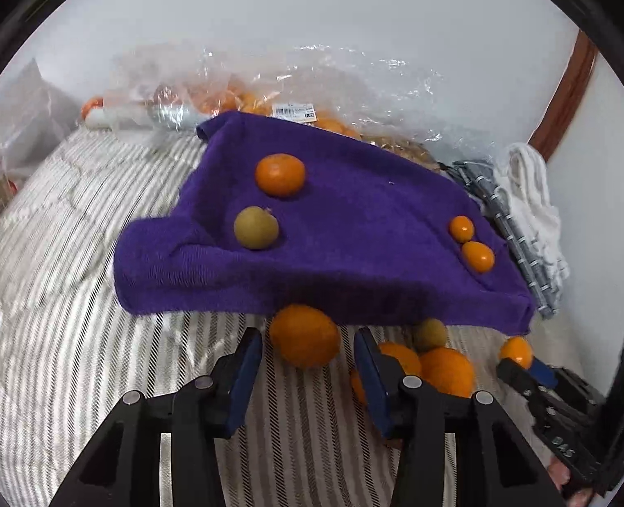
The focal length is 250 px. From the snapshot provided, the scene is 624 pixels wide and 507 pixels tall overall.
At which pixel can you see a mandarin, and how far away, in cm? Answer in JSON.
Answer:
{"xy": [279, 174], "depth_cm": 18.9}

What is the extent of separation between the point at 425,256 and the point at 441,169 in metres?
0.270

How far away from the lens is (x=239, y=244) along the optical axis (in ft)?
0.513

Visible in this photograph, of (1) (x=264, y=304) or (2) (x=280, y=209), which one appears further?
(2) (x=280, y=209)

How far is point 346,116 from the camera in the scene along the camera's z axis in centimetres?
32.3

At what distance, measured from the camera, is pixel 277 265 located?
119 millimetres

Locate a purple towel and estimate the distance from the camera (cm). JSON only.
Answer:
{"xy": [353, 239], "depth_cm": 20.3}

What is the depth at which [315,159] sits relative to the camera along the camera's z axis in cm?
26.7

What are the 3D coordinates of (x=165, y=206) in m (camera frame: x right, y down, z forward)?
(-0.113, -0.038, 0.169)

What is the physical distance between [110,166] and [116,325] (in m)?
0.173

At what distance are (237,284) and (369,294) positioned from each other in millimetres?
72

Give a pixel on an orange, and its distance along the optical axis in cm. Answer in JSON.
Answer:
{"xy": [305, 336], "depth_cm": 11.3}

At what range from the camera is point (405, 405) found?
0.217 ft

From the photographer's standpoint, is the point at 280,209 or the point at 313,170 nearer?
the point at 280,209

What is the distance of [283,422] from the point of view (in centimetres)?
10.3

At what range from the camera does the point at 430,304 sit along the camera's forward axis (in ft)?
0.509

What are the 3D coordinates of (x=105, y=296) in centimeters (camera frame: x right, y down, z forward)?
(-12.1, 2.3, 11.0)

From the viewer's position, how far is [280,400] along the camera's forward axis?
0.364 ft

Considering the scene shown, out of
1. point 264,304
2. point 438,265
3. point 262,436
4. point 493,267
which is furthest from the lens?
point 493,267

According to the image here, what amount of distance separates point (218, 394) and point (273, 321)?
0.179 ft

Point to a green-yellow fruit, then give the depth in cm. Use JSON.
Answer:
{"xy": [255, 227], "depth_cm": 14.9}
